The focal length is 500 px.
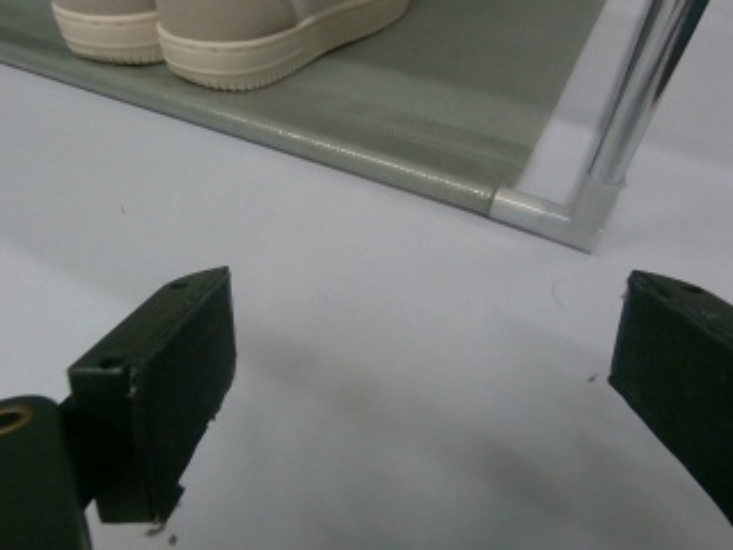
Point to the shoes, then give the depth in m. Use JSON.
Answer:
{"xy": [221, 28], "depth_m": 0.203}

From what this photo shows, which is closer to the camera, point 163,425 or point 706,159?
point 163,425

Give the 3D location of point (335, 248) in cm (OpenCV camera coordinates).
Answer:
(-1.0, -0.9, 16.3)

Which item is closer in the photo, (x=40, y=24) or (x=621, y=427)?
(x=621, y=427)

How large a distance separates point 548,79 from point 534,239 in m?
0.110

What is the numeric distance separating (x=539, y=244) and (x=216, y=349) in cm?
11.6

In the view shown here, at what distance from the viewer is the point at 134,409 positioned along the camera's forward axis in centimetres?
6.3

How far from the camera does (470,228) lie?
0.170 meters

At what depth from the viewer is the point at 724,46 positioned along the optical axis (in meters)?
0.263

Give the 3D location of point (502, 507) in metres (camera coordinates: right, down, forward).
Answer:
(0.030, 0.052, 0.111)

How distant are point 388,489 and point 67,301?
109mm

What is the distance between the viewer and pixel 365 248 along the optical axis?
163 millimetres

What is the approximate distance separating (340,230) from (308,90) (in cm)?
9.0

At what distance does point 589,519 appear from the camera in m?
0.109

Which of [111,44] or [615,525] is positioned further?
[111,44]

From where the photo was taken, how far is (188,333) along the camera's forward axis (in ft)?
0.255

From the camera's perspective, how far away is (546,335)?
0.141 metres

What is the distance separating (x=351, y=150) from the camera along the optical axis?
0.187m
